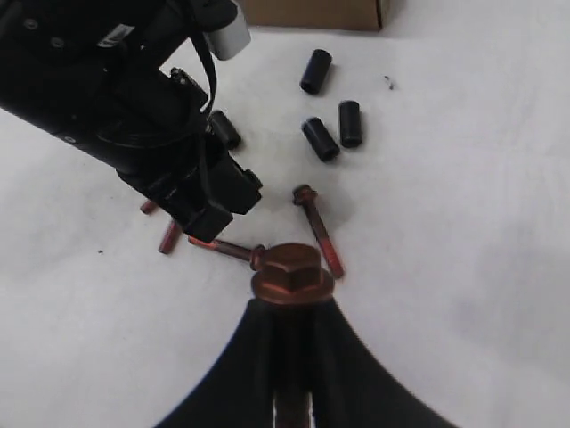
Would you say the cardboard box at pixel column 312, row 13 is behind the held bolt at pixel column 292, row 270, depth-wise, from the camera's view?
(A) No
(B) Yes
-> (B) Yes
Would you say the spot at column 20, row 389 is behind the spot at column 201, row 69, depth-wise, from the camera's view?
(A) Yes
(B) No
-> (B) No
Would you say the loose bolts at pixel column 318, row 230 is behind the spot at column 253, row 78, depth-wise, from the camera's view?
(A) No
(B) Yes
-> (A) No
Would you say the white cloth at pixel column 463, row 223 is behind the spot at column 334, row 69, depth-wise, from the camera's view?
(A) Yes
(B) No
-> (B) No
